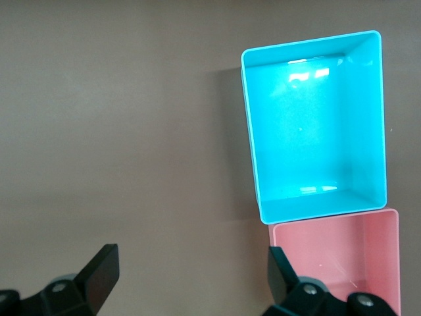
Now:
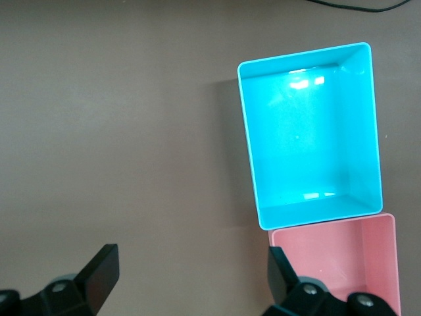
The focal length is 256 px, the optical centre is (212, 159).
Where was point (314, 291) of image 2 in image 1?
on the gripper
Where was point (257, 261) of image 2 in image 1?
[256, 255]
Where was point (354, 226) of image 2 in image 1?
[356, 222]
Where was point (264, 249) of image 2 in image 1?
[264, 243]
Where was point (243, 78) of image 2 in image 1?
[246, 67]
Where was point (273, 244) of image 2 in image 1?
[274, 240]
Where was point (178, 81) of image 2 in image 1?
[178, 69]
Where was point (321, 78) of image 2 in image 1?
[326, 68]
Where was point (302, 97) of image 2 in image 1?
[307, 88]
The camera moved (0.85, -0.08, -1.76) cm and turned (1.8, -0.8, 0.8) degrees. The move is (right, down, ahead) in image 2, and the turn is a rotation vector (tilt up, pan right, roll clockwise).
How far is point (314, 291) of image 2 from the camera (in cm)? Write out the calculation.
Same point in image 1: it moves with the camera, so can't triangulate
Depth: about 10.2 cm
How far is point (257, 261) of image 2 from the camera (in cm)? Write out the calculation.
Same point in image 1: (256, 255)
Lens distortion: small
Without the rotation = (256, 255) rotated by (-1.8, 0.8, -0.8) degrees = (262, 264)
Parallax in x = 262 - 257 = 5 px, too small to triangulate
Depth: about 61.2 cm
